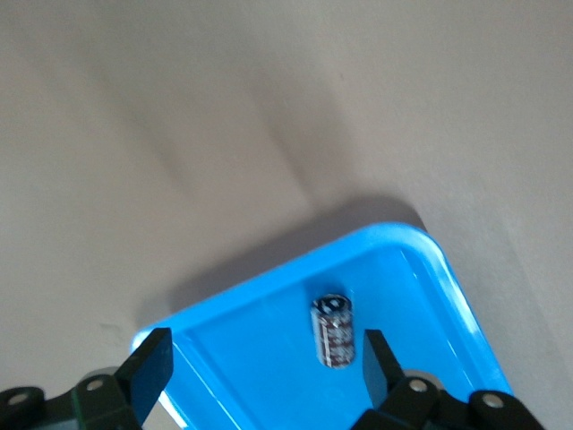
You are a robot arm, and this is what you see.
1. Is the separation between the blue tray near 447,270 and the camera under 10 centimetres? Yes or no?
No
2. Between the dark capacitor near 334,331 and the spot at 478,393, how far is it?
14.8 centimetres
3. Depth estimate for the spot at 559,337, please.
25.1 centimetres
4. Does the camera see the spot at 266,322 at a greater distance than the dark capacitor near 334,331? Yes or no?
Yes
